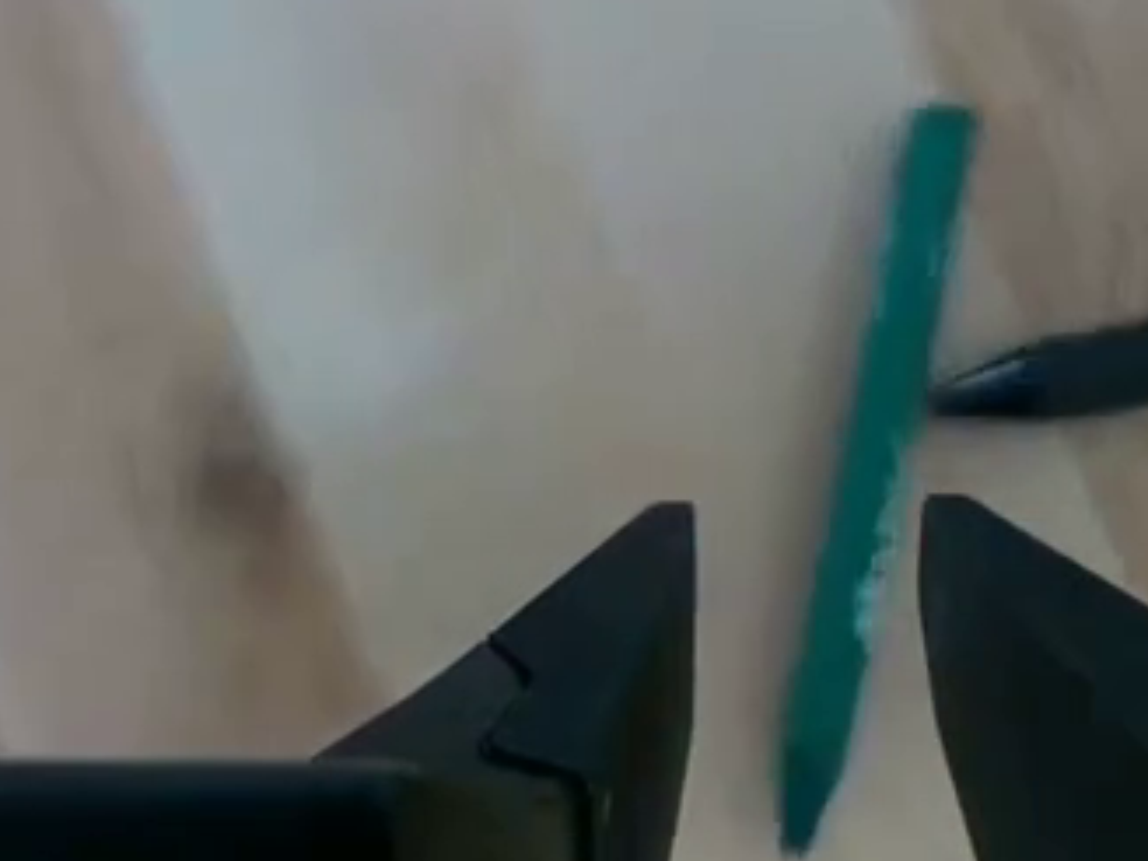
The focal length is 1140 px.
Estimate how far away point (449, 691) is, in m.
0.07
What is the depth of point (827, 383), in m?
0.14
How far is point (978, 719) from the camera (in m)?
0.09
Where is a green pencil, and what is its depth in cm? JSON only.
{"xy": [869, 467], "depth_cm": 13.2}
